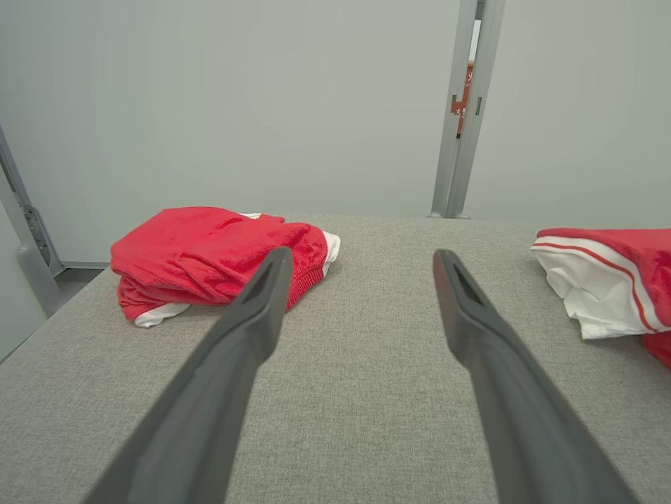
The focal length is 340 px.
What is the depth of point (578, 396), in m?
0.230
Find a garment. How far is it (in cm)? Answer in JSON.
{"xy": [188, 258], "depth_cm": 29.1}
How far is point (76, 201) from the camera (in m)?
0.796
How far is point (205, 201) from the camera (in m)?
0.798
